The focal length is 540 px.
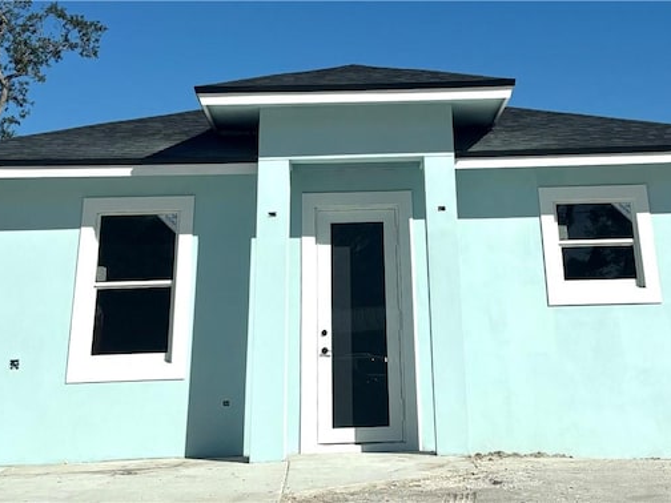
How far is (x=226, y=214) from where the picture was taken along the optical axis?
6704 mm

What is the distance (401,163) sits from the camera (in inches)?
252

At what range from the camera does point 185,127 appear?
326 inches

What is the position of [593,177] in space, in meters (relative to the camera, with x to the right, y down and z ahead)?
(3.24, -0.93, 6.68)

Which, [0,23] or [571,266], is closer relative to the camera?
[571,266]

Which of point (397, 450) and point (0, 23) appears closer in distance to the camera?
point (397, 450)

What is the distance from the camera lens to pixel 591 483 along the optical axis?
14.2 ft

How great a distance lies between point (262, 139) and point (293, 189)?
810 mm

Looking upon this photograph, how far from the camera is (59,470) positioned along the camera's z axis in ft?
18.3

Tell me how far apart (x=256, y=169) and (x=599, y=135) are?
4.51 m

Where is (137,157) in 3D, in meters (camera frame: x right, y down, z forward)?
(-2.42, -1.15, 6.61)

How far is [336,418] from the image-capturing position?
616 cm

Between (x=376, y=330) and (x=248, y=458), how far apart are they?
6.60ft

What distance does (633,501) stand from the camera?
380 cm

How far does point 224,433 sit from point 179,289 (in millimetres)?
1770

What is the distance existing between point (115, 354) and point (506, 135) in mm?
5698

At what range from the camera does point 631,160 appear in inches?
250

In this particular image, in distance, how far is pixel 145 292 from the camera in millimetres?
6667

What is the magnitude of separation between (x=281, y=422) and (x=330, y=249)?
84.8 inches

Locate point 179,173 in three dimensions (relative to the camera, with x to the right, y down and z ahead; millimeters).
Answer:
(-1913, -953, 6589)
